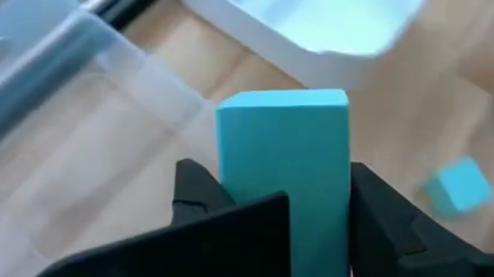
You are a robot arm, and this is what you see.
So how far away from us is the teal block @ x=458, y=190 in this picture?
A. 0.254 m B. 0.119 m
A
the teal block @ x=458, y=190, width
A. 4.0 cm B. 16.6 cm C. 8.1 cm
A
